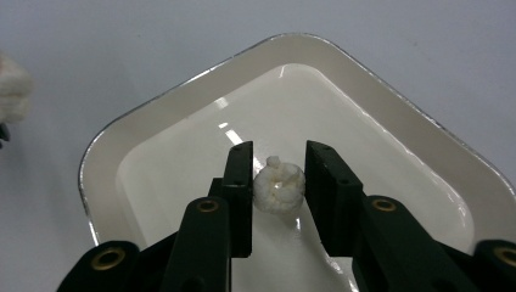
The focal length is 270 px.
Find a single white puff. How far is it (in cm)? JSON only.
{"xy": [279, 189], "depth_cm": 9.1}
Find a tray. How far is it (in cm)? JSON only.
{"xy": [183, 91], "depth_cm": 14.5}
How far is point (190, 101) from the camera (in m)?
0.151
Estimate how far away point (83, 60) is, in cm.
19.0
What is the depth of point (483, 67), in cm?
15.7
